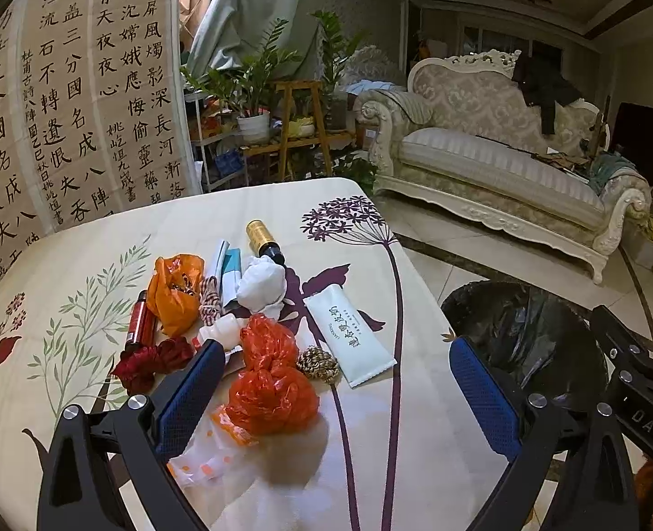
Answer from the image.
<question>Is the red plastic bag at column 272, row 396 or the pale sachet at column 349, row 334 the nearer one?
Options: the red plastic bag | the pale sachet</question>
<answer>the red plastic bag</answer>
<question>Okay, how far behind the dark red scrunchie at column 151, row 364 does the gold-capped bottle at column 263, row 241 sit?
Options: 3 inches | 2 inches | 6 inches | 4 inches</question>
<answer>4 inches</answer>
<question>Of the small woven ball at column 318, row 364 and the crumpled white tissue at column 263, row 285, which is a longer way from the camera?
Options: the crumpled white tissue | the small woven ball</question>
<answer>the crumpled white tissue</answer>
